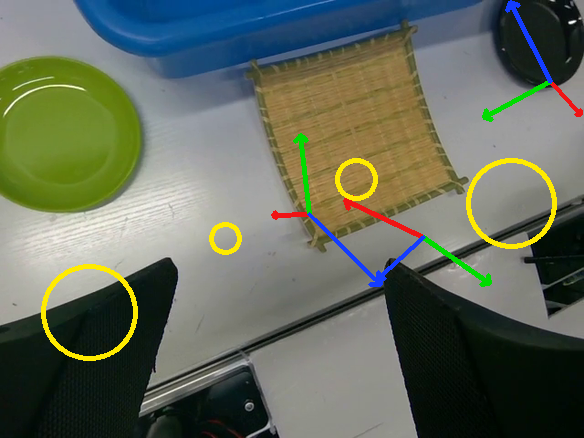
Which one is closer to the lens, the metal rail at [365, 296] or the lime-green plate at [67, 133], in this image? The lime-green plate
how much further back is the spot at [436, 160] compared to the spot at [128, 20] Around 21.1 cm
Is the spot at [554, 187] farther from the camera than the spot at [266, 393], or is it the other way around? The spot at [554, 187]
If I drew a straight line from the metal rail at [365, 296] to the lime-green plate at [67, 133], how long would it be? Around 37.2 cm
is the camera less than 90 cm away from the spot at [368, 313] Yes
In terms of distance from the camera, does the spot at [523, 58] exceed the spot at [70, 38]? Yes
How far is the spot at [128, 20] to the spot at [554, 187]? Around 56.8 cm
